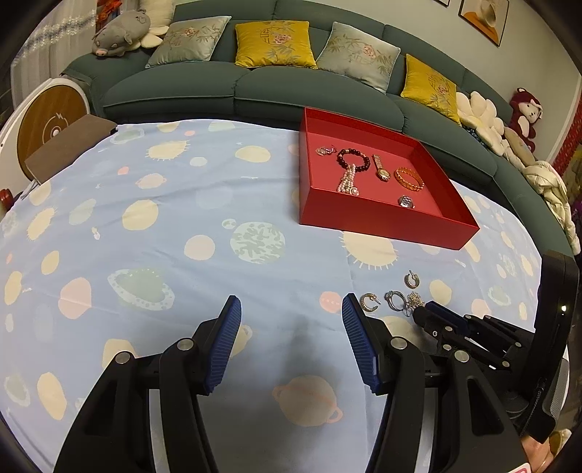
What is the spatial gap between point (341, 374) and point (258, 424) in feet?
0.237

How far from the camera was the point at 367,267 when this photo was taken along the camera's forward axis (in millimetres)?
215

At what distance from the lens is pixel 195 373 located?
0.066 meters

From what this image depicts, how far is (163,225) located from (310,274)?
0.154 meters

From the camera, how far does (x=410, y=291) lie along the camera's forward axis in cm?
20.5

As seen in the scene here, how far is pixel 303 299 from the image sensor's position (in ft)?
0.601

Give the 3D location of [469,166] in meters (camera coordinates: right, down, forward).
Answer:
(0.881, -0.390, 0.818)

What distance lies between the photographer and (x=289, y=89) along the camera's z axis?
0.709 m

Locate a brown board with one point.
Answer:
(69, 146)

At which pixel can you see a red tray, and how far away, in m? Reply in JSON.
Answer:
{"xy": [385, 222], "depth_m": 0.223}

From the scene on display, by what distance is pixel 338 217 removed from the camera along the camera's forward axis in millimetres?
221

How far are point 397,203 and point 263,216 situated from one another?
0.628ft

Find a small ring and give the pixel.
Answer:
[406, 201]

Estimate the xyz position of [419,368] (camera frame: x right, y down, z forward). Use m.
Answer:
(0.044, 0.043, 0.060)

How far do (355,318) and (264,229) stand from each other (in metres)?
0.145

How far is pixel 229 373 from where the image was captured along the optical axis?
136 mm

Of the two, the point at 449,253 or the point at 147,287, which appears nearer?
the point at 147,287

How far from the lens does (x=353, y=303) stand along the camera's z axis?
107 mm

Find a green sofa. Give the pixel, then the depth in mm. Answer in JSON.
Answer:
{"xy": [255, 84], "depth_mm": 698}
